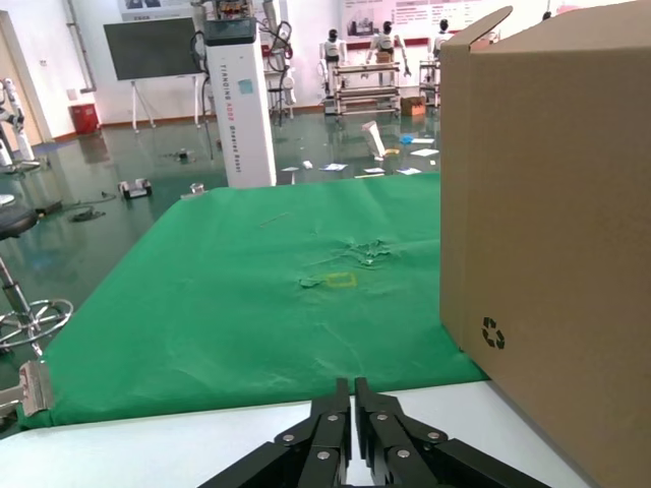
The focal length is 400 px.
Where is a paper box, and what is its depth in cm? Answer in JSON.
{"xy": [545, 126], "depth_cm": 20.9}
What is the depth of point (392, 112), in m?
5.578
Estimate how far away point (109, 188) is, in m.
3.604
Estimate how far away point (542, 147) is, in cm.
21.4
